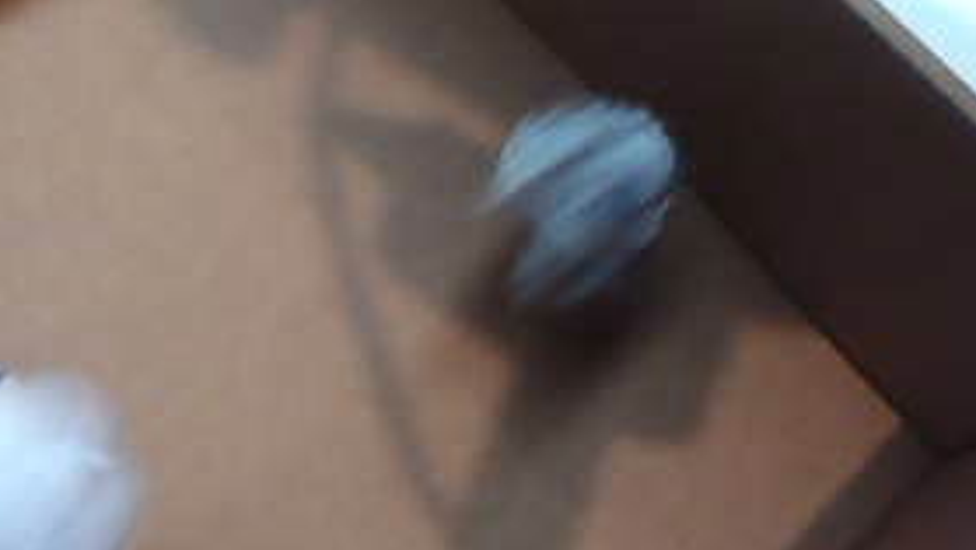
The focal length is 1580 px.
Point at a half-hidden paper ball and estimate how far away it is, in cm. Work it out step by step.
Pixel: (592, 162)
Edges: (582, 99), (582, 303)
Apparent size = 303 − 99 = 204 px
Physical size ≈ 3.6 cm
Depth = focal length × physical size / apparent size = 1580 × 3.6 / 204 = 27.9 cm
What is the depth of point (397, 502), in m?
0.255
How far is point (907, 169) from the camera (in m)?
0.252
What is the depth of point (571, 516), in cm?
26.0
